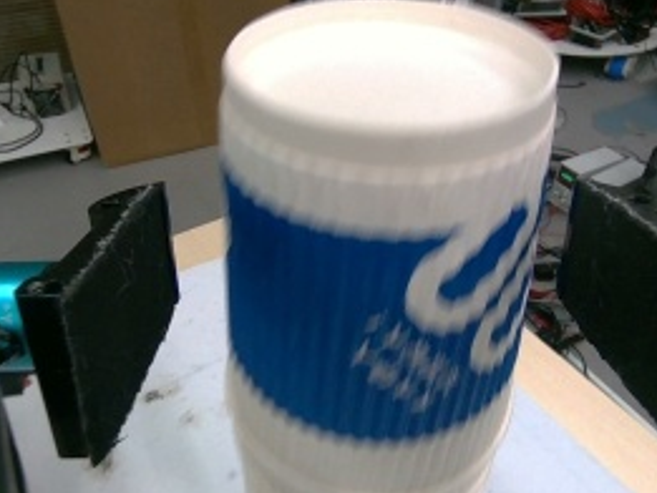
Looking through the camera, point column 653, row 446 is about 0.5 meters away.
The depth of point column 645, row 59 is 2.7 meters.
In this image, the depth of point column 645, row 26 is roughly 2.6 meters.
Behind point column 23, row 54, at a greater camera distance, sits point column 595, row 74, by 0.4 meters.
